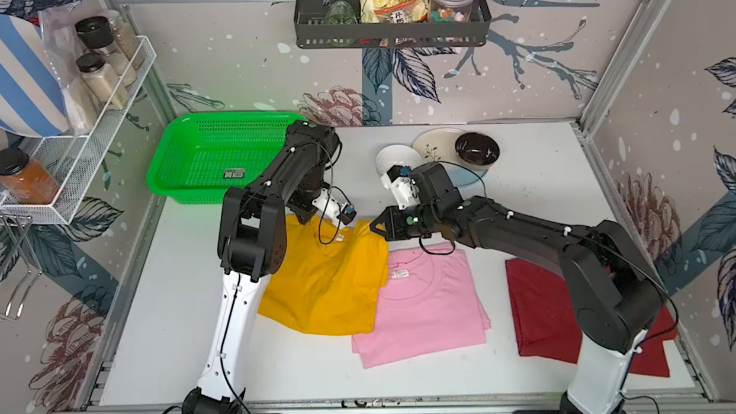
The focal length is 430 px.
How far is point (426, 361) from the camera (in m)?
0.827
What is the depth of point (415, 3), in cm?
90.3
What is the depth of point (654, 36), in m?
1.009
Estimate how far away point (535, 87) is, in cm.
122.9
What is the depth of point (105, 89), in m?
0.783
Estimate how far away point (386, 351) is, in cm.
83.5
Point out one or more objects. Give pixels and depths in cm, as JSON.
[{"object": "blue striped plate", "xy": [2, 65], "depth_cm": 67.8}, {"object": "clear plastic bag", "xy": [59, 23], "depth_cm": 71.8}, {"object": "orange spice jar", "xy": [26, 182], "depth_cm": 62.4}, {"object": "green glass jar", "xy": [337, 10], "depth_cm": 91.5}]
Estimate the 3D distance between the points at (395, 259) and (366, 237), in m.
0.113
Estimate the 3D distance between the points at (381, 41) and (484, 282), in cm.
56.0
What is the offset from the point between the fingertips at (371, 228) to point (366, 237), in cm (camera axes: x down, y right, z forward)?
1.6, -1.1, -0.6
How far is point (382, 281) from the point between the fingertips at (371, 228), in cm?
10.9
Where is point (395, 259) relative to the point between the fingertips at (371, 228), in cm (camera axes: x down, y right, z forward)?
7.9, 5.6, 6.0
